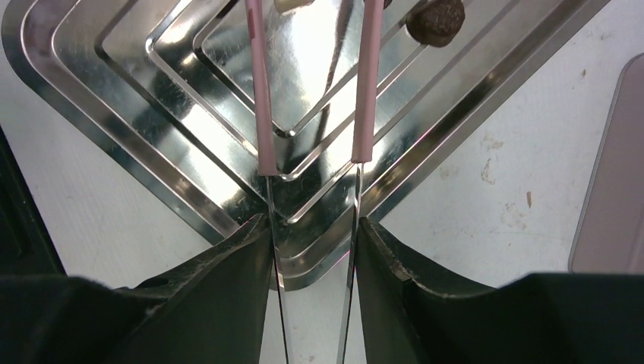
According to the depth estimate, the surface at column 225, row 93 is 22.1 cm from the camera.
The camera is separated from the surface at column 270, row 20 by 21.4 cm.
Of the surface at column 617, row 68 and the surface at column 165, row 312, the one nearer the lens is the surface at column 165, row 312.
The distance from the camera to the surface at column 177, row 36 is 21.2 cm.
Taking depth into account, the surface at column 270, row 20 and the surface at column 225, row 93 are 5.6 cm apart.
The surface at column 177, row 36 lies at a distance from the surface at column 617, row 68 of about 30.9 cm.
